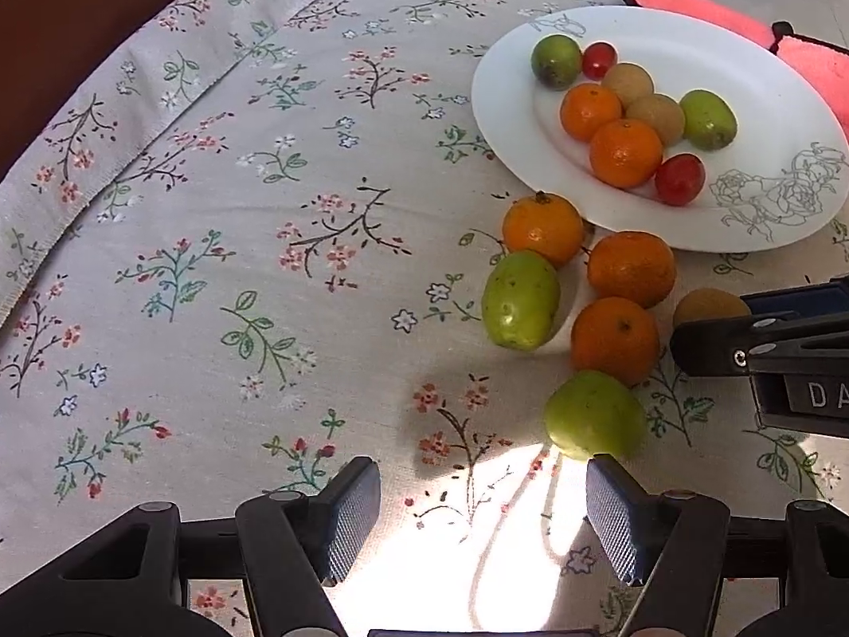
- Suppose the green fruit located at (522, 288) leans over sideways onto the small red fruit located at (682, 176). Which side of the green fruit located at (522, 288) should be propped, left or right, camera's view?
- right
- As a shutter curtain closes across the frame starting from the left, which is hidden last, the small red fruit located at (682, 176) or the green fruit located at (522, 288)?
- the small red fruit
